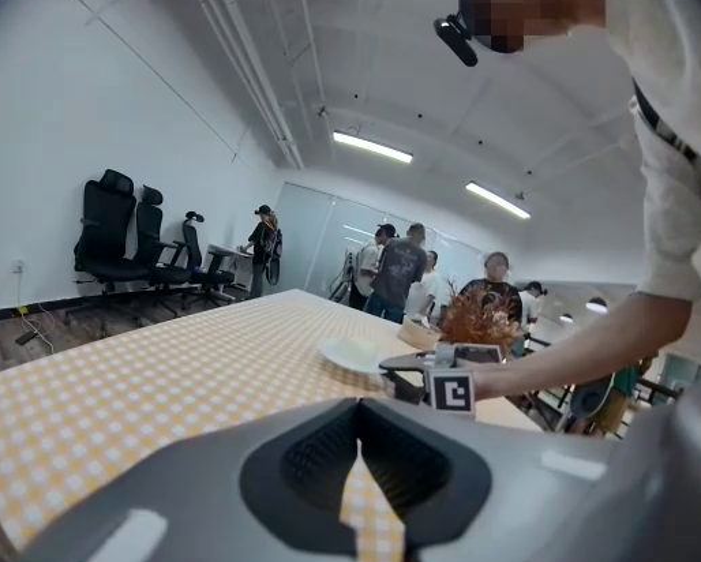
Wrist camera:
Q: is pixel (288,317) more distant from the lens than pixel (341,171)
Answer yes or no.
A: no
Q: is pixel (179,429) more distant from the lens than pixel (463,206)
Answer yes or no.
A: no
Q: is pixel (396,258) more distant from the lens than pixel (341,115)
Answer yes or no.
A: no
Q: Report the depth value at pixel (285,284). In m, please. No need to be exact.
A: It's roughly 3.8 m from the lens.
